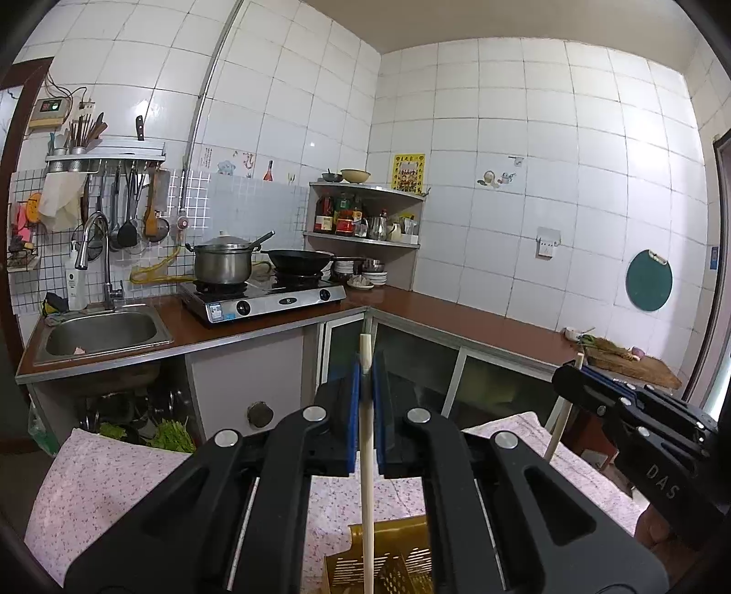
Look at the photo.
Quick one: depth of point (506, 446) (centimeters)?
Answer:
6.2 cm
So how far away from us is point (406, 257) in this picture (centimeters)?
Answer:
190.5 cm
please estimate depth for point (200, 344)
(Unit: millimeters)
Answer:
745 mm
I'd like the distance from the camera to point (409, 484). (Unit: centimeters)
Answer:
39.1 cm
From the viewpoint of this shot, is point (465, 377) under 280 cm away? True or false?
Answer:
true
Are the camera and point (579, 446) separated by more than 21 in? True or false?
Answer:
true
